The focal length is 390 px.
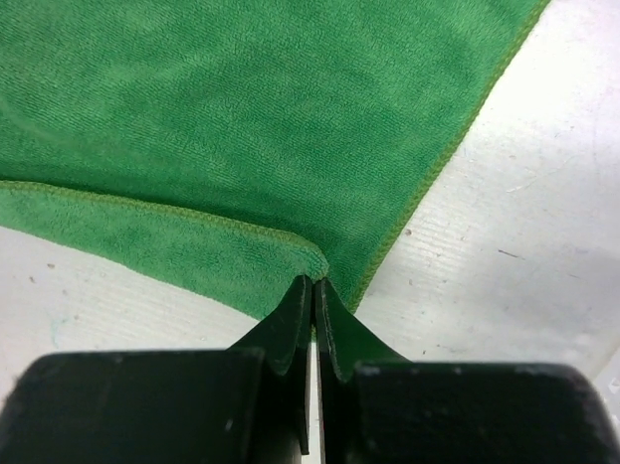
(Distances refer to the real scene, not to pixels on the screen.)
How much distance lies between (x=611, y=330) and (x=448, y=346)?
0.080 metres

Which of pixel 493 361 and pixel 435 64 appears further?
pixel 493 361

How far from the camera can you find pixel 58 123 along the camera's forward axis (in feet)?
0.572

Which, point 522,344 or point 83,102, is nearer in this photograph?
point 83,102

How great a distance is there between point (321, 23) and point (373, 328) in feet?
0.471

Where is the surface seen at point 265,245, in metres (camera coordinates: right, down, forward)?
(-0.020, 0.006, 0.173)

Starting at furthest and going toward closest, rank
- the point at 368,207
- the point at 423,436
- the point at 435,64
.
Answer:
1. the point at 368,207
2. the point at 435,64
3. the point at 423,436

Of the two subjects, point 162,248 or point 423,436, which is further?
point 162,248

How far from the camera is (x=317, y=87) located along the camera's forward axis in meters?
0.165

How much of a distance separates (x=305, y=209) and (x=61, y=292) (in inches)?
5.62

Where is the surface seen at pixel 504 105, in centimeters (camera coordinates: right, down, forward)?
(8.0, -5.2, 15.9)

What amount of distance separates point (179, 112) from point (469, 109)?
0.123 m

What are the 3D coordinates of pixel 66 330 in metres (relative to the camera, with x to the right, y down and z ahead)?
(-0.137, 0.056, 0.220)

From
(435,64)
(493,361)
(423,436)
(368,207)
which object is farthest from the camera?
(493,361)

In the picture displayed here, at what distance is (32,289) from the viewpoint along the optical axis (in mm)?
212

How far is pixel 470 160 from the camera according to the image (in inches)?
6.62

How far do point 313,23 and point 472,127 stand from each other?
0.078 meters

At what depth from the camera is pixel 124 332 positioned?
0.711 ft

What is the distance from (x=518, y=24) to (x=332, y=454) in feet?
0.533

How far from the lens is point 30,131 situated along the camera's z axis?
17.7cm

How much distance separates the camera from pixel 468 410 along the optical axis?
0.030 m

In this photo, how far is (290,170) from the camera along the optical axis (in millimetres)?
176

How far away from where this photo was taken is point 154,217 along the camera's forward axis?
0.180 m
